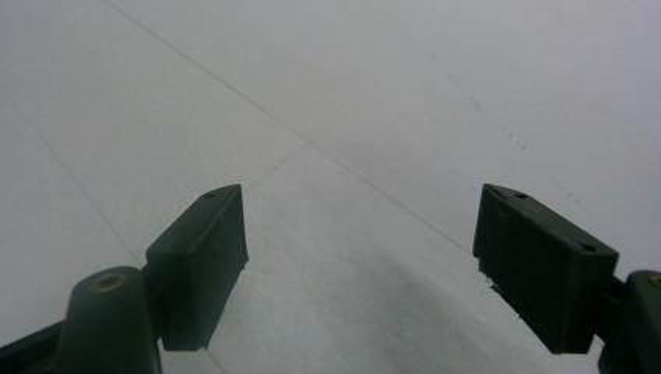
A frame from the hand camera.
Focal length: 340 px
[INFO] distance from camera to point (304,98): 20 cm
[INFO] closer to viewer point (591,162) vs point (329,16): point (591,162)
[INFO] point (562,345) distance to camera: 7 cm
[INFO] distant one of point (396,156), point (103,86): point (103,86)
